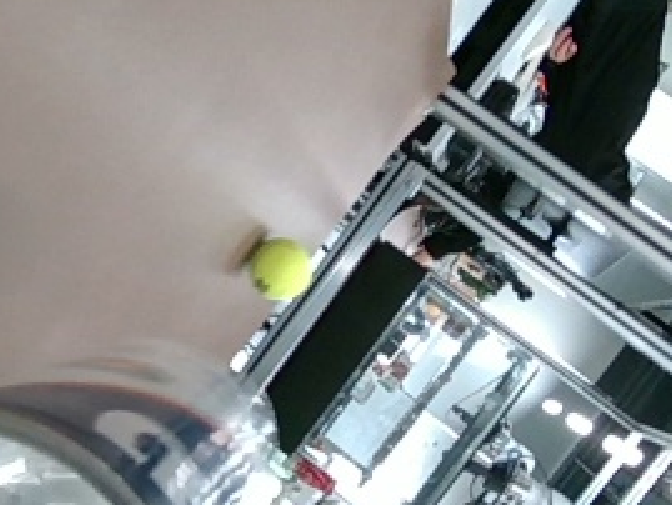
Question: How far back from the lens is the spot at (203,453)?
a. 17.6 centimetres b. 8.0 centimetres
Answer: a.

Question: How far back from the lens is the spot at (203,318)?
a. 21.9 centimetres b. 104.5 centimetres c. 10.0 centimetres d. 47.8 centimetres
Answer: b.

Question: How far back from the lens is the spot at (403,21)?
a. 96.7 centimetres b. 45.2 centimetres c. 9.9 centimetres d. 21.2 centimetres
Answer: a.

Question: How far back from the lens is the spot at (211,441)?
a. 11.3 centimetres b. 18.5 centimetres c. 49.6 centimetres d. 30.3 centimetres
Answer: b.

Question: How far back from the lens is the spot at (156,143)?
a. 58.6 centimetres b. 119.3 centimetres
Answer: a.

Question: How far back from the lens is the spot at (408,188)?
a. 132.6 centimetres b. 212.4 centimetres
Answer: b.

